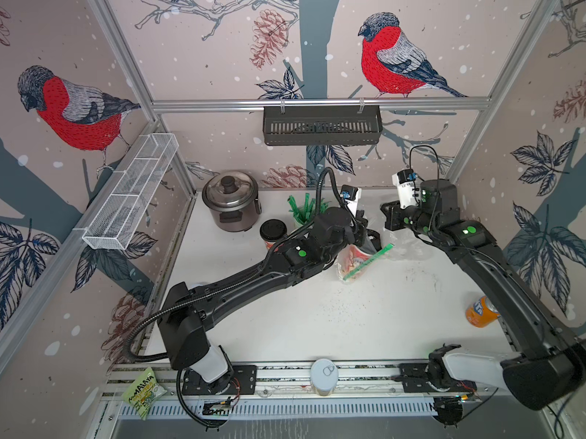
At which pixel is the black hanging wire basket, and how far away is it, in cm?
(327, 125), 108.1 cm
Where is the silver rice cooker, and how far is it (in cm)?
(232, 201), 93.8 cm
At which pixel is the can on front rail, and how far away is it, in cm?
(323, 372), 71.2 cm
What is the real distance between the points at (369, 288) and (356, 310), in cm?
9.6
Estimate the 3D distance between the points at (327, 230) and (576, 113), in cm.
66.3
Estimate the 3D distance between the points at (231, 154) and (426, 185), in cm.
84.0
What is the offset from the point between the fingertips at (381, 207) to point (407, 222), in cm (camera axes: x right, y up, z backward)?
2.9, -3.7, 12.1
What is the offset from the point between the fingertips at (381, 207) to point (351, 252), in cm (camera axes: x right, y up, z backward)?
-8.0, -13.1, -2.4
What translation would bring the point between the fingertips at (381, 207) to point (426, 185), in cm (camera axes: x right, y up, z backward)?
4.0, 4.2, 19.5
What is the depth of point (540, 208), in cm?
72.8
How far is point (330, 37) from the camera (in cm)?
82.4
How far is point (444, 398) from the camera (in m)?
0.726
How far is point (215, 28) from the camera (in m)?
0.802
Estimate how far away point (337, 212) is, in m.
0.543
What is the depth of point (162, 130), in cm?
101.2
